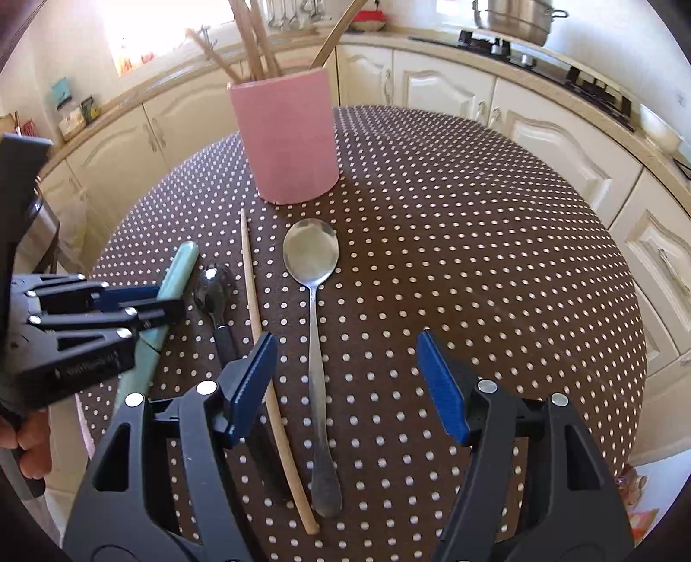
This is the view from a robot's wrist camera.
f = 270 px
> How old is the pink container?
I can't tell its age from the photo.
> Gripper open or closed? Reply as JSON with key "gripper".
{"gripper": "open"}
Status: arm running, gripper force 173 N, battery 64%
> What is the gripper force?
173 N
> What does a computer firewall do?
Filters network traffic
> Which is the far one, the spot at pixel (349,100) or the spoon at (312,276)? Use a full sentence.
In this photo, of the spot at pixel (349,100) and the spoon at (312,276), the more distant one is the spot at pixel (349,100).
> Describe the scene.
A round table with a dark, white-dotted cover stands in a kitchen with cream cabinets. On it are a pink container holding wooden sticks, a silver spoon, a thin wooden stick, a dark spoon and a teal item. Black gripper parts with blue pads reach in from the front and left.
